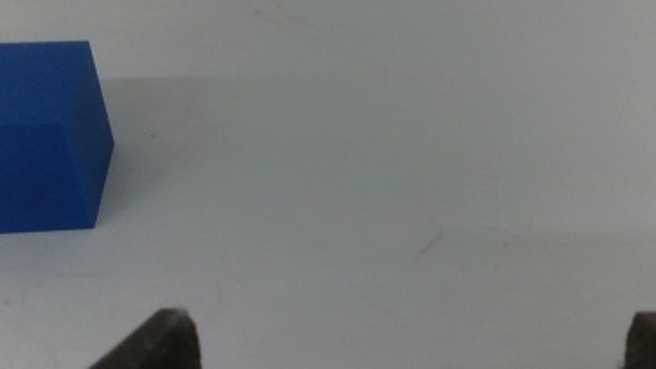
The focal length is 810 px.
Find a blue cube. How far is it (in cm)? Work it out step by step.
Position in the image: (9, 132)
Endpoints: (4, 44), (15, 231)
Span in pixels = sqrt((15 - 4)^2 + (231 - 44)^2) = 187 px
True span ≈ 6.9 cm
Distance = focal length * true span / span in pixels = 810 * 6.9 / 187 = 29.9 cm
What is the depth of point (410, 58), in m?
0.399
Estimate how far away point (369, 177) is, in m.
0.331
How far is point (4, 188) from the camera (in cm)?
28.8
